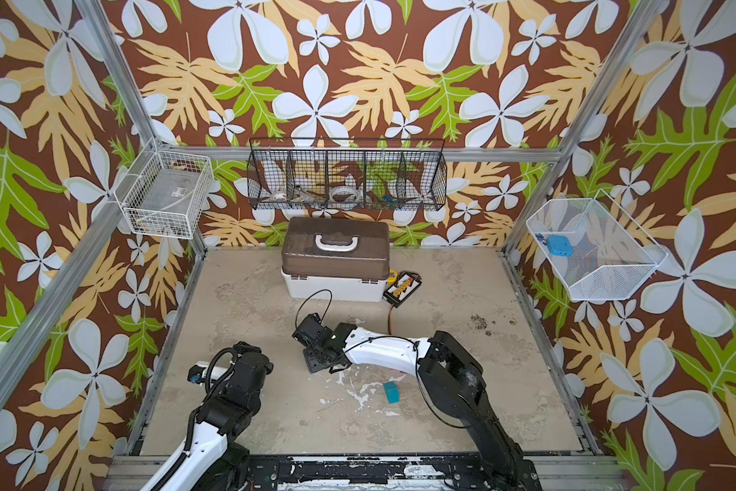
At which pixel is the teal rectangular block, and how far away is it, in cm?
(392, 391), 87.8 cm
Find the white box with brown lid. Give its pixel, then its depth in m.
(322, 258), 0.908 m
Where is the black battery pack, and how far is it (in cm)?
(407, 283), 110.7 cm
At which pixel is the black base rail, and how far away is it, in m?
(430, 474), 0.766 m
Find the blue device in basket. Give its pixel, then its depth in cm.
(558, 245), 87.4 cm
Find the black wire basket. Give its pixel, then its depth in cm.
(290, 173), 98.0 cm
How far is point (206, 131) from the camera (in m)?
0.915
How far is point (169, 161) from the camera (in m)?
0.946
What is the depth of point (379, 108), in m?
0.862
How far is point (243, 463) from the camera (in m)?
0.666
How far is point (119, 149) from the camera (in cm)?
80.5
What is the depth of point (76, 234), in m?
0.668
